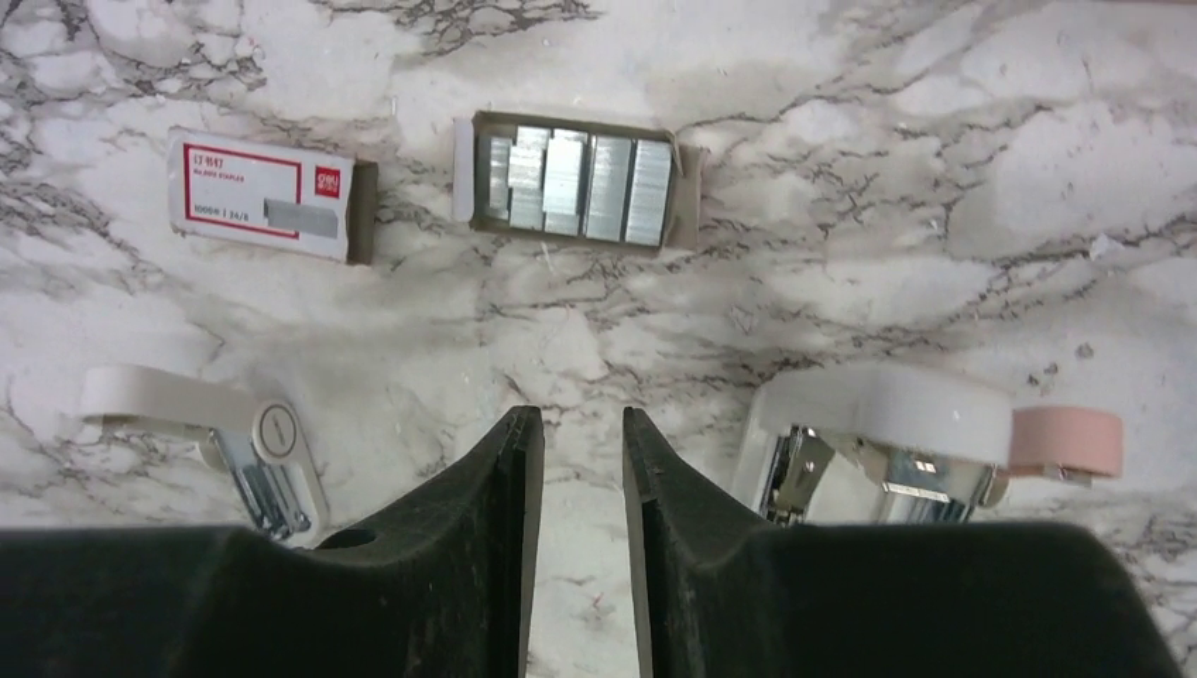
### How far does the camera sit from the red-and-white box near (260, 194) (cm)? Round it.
21

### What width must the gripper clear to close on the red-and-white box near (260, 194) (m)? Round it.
0.03

